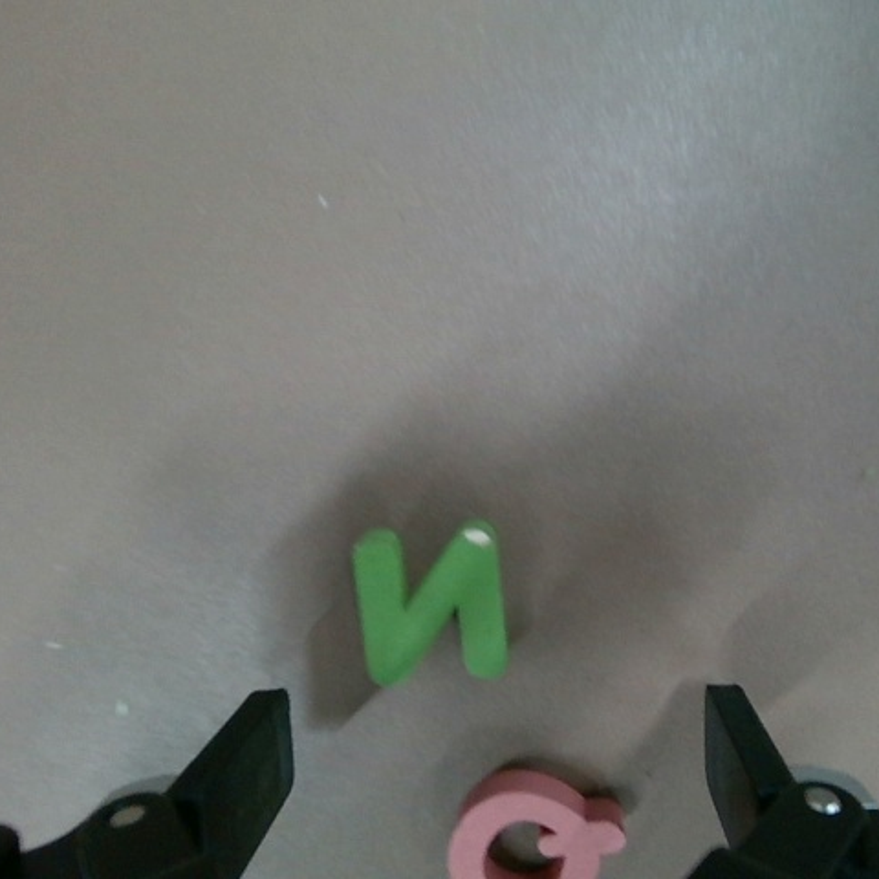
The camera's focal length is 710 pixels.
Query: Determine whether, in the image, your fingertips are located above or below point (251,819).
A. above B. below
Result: A
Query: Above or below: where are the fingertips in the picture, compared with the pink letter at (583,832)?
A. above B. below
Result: A
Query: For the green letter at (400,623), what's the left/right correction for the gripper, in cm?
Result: 2.0 cm left
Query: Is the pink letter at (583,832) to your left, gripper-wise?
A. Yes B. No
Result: B
